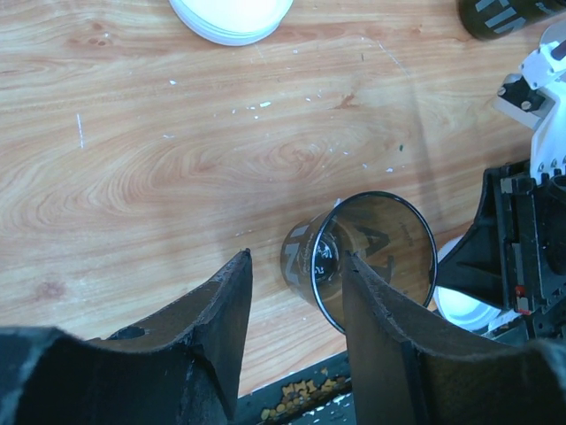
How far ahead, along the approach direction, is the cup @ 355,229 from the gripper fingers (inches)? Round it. 4 in.
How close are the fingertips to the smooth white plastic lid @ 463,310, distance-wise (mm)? 280 mm.
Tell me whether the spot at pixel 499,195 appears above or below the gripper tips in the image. Above.
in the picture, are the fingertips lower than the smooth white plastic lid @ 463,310 No.
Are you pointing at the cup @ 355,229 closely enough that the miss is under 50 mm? No.
